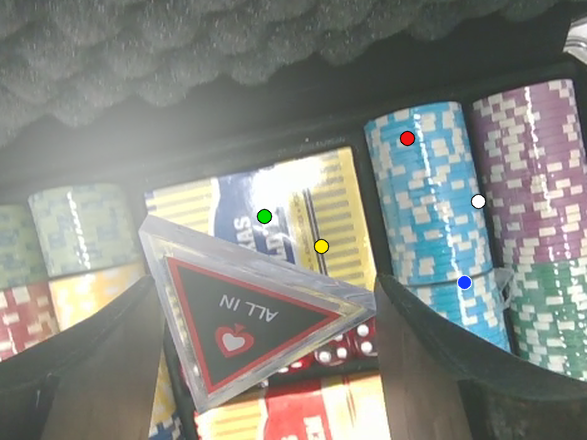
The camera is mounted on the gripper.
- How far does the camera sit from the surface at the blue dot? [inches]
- 7.4 in
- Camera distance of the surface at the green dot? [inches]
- 8.2 in
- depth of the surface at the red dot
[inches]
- 7.4 in
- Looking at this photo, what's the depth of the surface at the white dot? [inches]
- 7.5 in
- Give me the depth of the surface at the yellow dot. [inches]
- 8.2 in
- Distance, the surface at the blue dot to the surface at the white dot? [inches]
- 1.3 in
